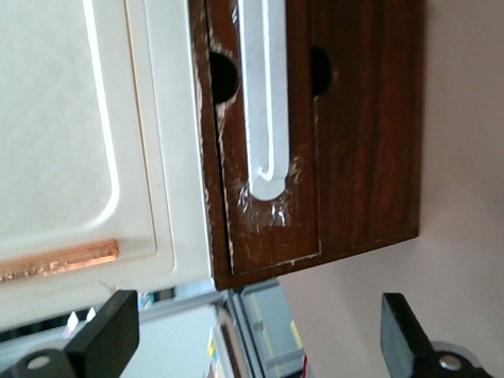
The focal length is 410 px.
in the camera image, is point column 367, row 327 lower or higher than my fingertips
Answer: lower
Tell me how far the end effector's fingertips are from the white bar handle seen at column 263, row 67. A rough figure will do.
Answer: 18 cm
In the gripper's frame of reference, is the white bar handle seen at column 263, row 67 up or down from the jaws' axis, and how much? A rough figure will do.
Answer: 9 cm up
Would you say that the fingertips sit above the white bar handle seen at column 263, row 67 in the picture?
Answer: no
